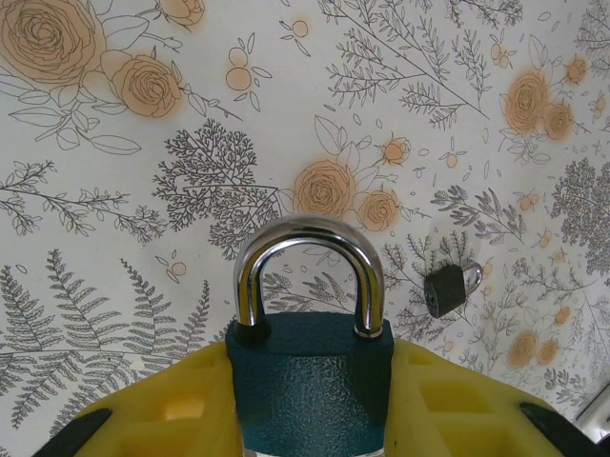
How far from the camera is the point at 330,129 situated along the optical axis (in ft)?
0.694

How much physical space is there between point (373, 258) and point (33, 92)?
0.535 ft

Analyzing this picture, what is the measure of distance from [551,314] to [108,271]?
1.218 feet

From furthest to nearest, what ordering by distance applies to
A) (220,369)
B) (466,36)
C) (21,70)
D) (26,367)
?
1. (466,36)
2. (26,367)
3. (21,70)
4. (220,369)

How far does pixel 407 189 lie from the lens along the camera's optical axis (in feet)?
0.800

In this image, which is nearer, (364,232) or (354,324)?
(354,324)

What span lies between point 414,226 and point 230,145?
0.443 ft

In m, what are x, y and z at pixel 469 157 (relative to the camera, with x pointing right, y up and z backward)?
(0.113, 0.050, -0.259)

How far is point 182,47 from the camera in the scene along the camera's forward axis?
17.2cm

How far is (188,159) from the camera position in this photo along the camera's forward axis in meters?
0.185

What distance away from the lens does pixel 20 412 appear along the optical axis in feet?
0.593

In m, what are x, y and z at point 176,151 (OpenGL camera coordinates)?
(-0.065, 0.038, -0.182)

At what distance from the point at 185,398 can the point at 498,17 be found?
0.933 ft

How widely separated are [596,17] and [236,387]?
0.361 metres

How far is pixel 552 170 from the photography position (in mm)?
299

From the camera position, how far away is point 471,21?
0.233m

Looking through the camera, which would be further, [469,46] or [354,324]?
[469,46]

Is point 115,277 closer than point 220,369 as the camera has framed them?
No

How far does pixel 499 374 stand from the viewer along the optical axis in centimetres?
33.5

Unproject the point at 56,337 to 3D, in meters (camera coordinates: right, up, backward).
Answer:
(-0.123, -0.053, -0.179)

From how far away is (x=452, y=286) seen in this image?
264 mm

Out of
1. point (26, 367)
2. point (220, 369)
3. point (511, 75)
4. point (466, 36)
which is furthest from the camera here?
point (511, 75)

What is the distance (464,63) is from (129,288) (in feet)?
0.794
